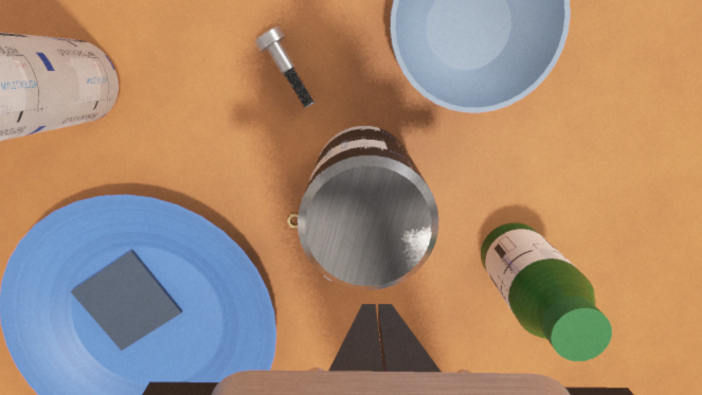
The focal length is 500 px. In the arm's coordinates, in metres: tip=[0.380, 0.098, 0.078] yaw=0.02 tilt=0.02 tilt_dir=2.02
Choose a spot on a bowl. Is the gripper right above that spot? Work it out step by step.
Bowl: at (480, 18)
Where the gripper would land: (370, 245)
Error right in the image ≈ 0.069 m
Error up in the image ≈ 0.110 m
Image right, in the arm's axes = (cos(yaw), sin(yaw)) = (cos(0.02), sin(0.02)) = (1.000, 0.020)
Image up, in the arm's axes = (-sin(yaw), cos(yaw)) = (-0.020, 1.000)
Move = error right × image right + error up × image up = 0.069 × (1.000, 0.020) + 0.110 × (-0.020, 1.000) = (0.067, 0.111) m
Goal = tip + move = (0.380, 0.098) + (0.067, 0.111) = (0.447, 0.209) m
Distance to move = √(0.067² + 0.111²) = 0.130 m
Lined up (within 0.02 m)? 0.130 ≥ 0.02, so no
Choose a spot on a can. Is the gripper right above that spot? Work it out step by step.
Can: at (367, 212)
Where the gripper would land: (370, 245)
Error right in the image ≈ -0.002 m
Error up in the image ≈ 0.016 m
Image right, in the arm's axes = (cos(yaw), sin(yaw)) = (cos(0.02), sin(0.02)) = (1.000, 0.020)
Image up, in the arm's axes = (-sin(yaw), cos(yaw)) = (-0.020, 1.000)
Move = error right × image right + error up × image up = -0.002 × (1.000, 0.020) + 0.016 × (-0.020, 1.000) = (-0.002, 0.016) m
Goal = tip + move = (0.380, 0.098) + (-0.002, 0.016) = (0.378, 0.114) m
Distance to move = √((-0.002)² + 0.016²) = 0.016 m
Lined up (within 0.02 m)? 0.016 < 0.02, so yes
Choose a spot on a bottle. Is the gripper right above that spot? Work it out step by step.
Bottle: at (545, 291)
Where the gripper would land: (370, 245)
Error right in the image ≈ 0.095 m
Error up in the image ≈ -0.035 m
Image right, in the arm's axes = (cos(yaw), sin(yaw)) = (cos(0.02), sin(0.02)) = (1.000, 0.020)
Image up, in the arm's axes = (-sin(yaw), cos(yaw)) = (-0.020, 1.000)
Move = error right × image right + error up × image up = 0.095 × (1.000, 0.020) + (-0.035) × (-0.020, 1.000) = (0.096, -0.033) m
Goal = tip + move = (0.380, 0.098) + (0.096, -0.033) = (0.476, 0.065) m
Distance to move = √(0.096² + (-0.033)²) = 0.102 m
Lined up (within 0.02 m)? 0.102 ≥ 0.02, so no
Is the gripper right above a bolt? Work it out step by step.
Bolt: at (283, 61)
Where the gripper would land: (370, 245)
Error right in the image ≈ -0.054 m
Error up in the image ≈ 0.082 m
Image right, in the arm's axes = (cos(yaw), sin(yaw)) = (cos(0.02), sin(0.02)) = (1.000, 0.020)
Image up, in the arm's axes = (-sin(yaw), cos(yaw)) = (-0.020, 1.000)
Move = error right × image right + error up × image up = -0.054 × (1.000, 0.020) + 0.082 × (-0.020, 1.000) = (-0.056, 0.081) m
Goal = tip + move = (0.380, 0.098) + (-0.056, 0.081) = (0.324, 0.179) m
Distance to move = √((-0.056)² + 0.081²) = 0.098 m
Lined up (within 0.02 m)? 0.098 ≥ 0.02, so no
